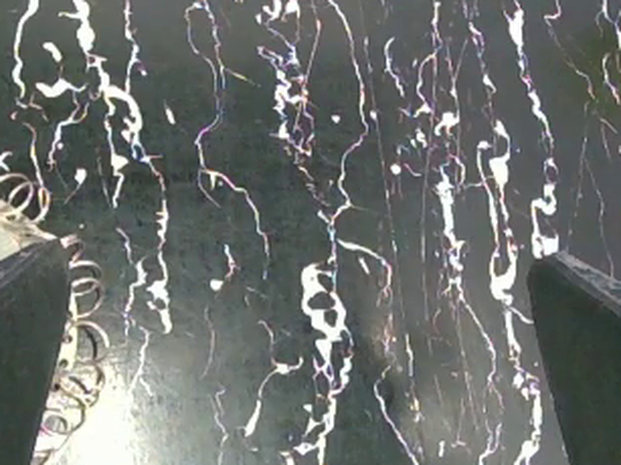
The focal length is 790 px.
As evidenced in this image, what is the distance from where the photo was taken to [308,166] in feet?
1.509

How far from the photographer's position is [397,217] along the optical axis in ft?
1.574

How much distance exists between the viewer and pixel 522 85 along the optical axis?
0.541 m

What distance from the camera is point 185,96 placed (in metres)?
0.434

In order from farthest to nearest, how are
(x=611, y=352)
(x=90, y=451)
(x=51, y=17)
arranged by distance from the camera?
(x=51, y=17), (x=90, y=451), (x=611, y=352)

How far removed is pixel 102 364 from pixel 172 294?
4.9cm

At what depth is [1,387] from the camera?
121mm

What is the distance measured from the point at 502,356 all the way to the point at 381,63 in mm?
198

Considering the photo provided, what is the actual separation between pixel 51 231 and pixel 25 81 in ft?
0.258

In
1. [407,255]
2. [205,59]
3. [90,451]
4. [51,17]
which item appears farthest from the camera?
[407,255]

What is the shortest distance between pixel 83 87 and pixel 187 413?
0.579ft

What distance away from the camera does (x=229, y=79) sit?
0.447 metres

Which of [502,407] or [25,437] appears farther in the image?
[502,407]

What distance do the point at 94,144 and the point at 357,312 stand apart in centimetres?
17.3

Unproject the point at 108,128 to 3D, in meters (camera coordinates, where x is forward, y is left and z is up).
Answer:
(0.413, 0.107, 0.055)

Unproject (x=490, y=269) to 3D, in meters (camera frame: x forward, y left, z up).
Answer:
(0.502, -0.114, -0.023)

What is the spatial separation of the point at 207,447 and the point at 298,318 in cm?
8.3

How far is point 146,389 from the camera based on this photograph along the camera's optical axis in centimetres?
40.0

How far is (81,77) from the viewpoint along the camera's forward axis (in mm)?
411

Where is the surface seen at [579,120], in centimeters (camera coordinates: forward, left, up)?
(55.9, -19.3, 8.1)

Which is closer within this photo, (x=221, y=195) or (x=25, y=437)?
(x=25, y=437)

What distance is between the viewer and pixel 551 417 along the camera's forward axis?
50.2 cm

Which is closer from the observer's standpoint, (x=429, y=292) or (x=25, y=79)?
(x=25, y=79)
